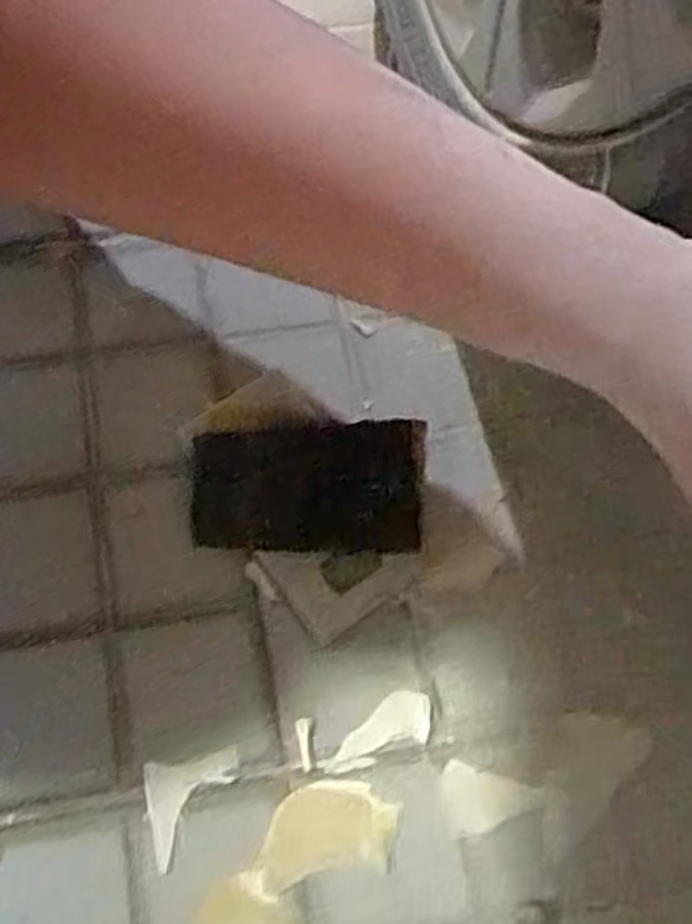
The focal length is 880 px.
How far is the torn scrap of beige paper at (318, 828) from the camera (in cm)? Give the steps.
Opposite edges: (255, 858), (398, 828)
Actual size ~ 6.6 cm
Size in pixels = sqrt((398 - 255)**2 + (858 - 828)**2) = 146 px
Distance from the camera = focal length * actual size / size in pixels = 880 * 6.6 / 146 = 39.8 cm
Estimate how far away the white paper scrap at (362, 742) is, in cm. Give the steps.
Opposite edges: (298, 753), (433, 714)
Actual size ~ 6.7 cm
Size in pixels = sqrt((433 - 298)**2 + (753 - 714)**2) = 141 px
Distance from the camera = focal length * actual size / size in pixels = 880 * 6.7 / 141 = 41.8 cm
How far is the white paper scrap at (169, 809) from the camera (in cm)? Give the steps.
Opposite edges: (162, 762), (162, 875)
Actual size ~ 5.2 cm
Size in pixels = 875 - 762 = 113 px
Distance from the camera = focal length * actual size / size in pixels = 880 * 5.2 / 113 = 40.5 cm
